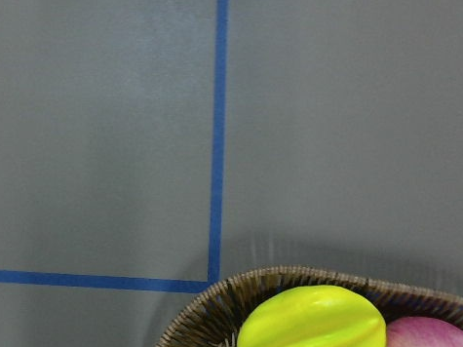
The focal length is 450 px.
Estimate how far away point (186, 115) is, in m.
0.39
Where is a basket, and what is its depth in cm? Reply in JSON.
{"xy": [196, 346], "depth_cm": 34.6}
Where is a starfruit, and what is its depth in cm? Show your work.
Location: (324, 325)
Edges: (237, 345), (385, 325)
Span in the image = √((385 - 237)² + (345 - 325)²) = 149 px
True span ≈ 10.1 cm
Distance = focal length · true span / span in the image = 450 · 10.1 / 149 = 30.5 cm
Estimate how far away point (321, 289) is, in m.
0.32
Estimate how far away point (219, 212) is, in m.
0.38
